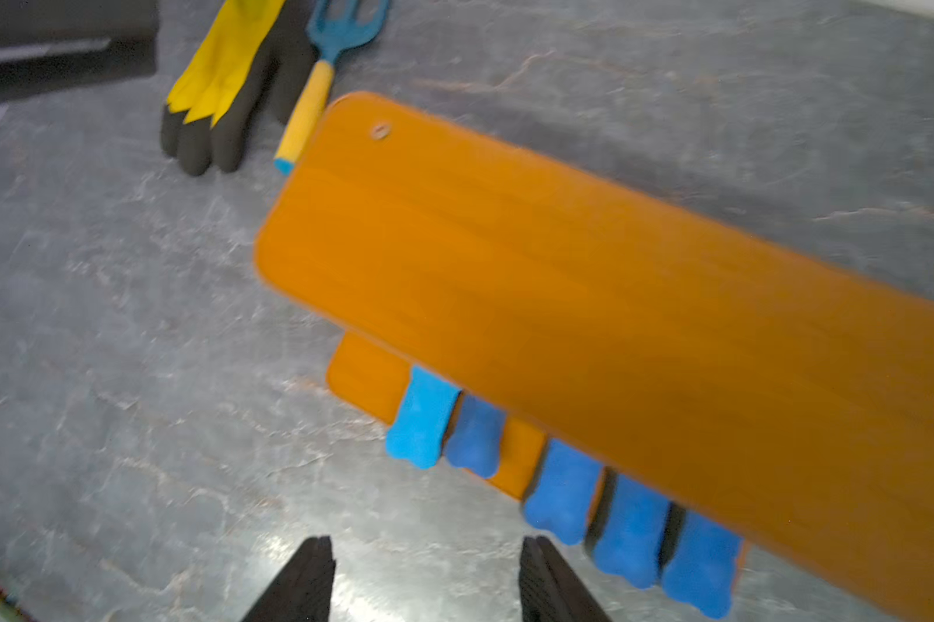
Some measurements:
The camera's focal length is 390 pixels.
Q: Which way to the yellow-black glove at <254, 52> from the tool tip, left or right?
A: left
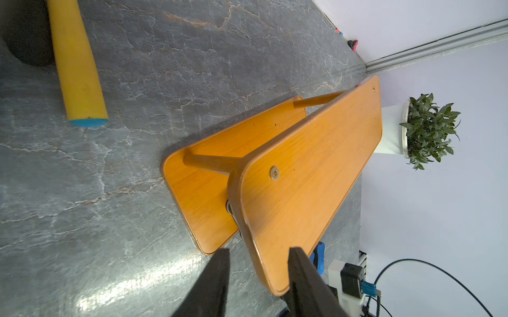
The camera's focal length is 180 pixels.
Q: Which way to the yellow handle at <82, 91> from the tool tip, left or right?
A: left
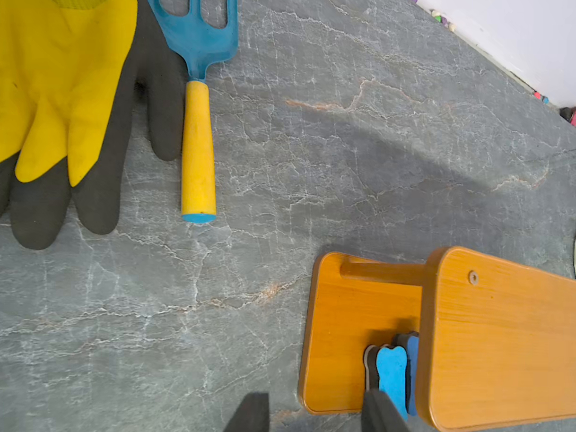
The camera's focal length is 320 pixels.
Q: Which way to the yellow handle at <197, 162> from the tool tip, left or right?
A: left
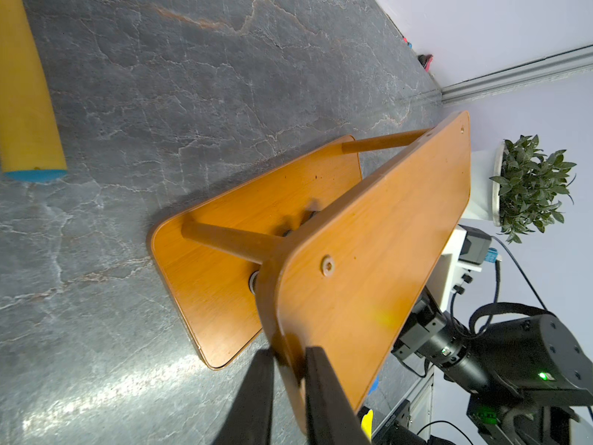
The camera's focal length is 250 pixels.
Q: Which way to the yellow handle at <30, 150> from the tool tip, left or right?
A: left
